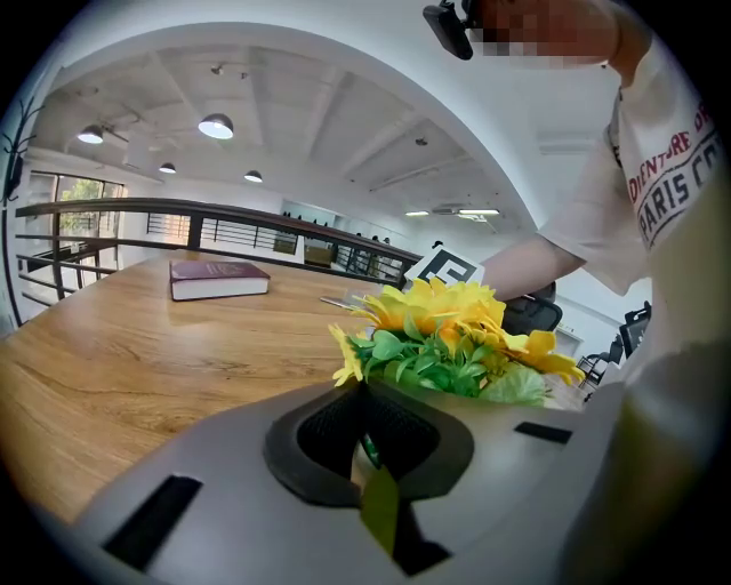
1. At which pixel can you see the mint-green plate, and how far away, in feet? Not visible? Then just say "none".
none
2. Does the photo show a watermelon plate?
No
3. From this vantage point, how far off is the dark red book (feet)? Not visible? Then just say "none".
Close to 1.0 ft.
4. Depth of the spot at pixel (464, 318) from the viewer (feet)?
0.4 ft.
